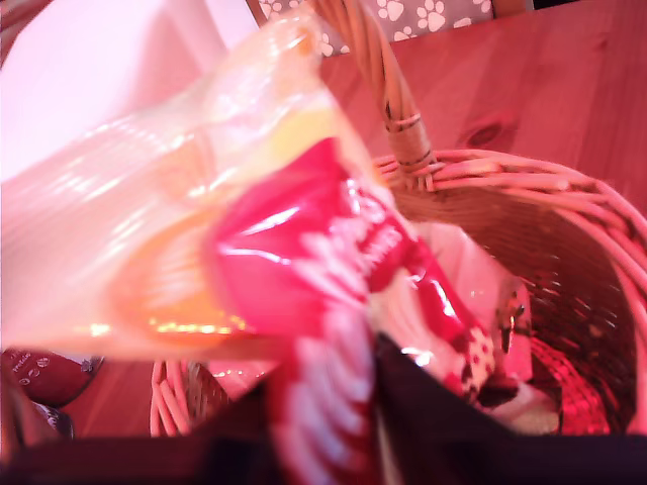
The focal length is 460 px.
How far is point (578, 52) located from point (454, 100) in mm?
98

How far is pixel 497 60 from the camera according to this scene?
0.401 metres

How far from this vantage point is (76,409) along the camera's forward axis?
430mm

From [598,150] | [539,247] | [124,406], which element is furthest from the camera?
[124,406]

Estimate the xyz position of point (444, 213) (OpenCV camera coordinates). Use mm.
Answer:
(52, -16, 207)

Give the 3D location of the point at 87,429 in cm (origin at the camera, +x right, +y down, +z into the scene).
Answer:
(-21.4, 16.0, 40.4)

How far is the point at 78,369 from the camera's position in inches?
16.99

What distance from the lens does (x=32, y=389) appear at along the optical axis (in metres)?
0.412

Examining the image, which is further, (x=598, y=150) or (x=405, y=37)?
(x=405, y=37)

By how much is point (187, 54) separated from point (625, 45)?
48.9 cm

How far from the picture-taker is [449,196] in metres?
0.198

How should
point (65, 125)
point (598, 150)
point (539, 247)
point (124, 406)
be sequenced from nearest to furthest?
point (539, 247), point (598, 150), point (124, 406), point (65, 125)

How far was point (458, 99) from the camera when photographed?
397mm

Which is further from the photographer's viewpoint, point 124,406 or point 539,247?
point 124,406

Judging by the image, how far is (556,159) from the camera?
0.310 meters

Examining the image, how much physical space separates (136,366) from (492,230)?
348mm

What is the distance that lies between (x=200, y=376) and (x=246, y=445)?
0.157 metres

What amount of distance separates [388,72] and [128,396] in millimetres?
361

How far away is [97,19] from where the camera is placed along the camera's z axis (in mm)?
507

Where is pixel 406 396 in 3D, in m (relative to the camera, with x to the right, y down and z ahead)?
(0.016, 0.030, 0.094)

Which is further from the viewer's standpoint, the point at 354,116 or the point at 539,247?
the point at 354,116

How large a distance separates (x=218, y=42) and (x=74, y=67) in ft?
0.672

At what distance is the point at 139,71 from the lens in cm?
54.8
